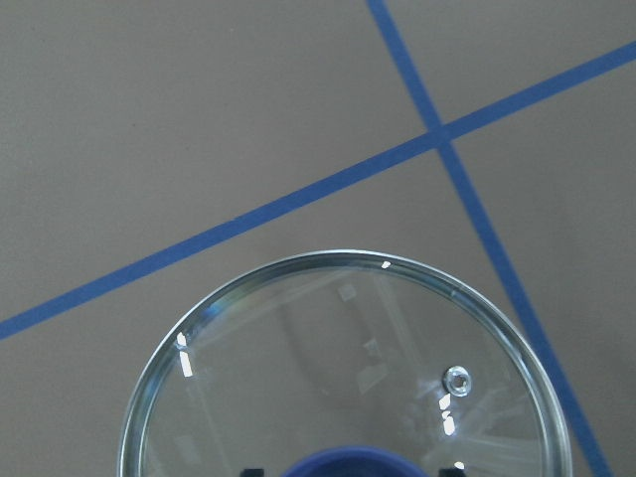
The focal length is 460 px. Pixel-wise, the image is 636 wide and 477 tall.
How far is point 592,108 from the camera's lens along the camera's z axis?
0.879ft

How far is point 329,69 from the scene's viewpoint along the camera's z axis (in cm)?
27.7

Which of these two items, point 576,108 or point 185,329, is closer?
point 185,329

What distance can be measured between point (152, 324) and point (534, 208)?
0.23 m

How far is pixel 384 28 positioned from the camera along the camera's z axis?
0.28 metres

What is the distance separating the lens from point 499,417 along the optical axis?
0.20m

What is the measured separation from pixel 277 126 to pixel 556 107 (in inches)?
6.47

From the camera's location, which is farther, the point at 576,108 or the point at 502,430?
the point at 576,108

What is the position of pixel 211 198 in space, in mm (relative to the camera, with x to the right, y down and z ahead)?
(-64, -25, 278)

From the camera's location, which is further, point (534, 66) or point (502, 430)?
point (534, 66)

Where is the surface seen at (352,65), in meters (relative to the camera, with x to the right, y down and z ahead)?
(0.021, -0.105, 0.277)

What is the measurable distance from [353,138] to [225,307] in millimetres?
132

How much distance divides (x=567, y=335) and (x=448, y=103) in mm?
150

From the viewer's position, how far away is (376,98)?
0.902 feet

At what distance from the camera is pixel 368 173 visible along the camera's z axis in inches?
10.75

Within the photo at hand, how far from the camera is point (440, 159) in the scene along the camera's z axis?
0.27 m

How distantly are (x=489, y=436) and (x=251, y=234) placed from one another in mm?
163

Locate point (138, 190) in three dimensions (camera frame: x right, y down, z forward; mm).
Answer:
(-109, -30, 280)

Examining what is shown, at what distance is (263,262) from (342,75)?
0.400 feet

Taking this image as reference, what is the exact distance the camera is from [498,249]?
26.7cm

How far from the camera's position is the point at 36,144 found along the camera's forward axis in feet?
0.94
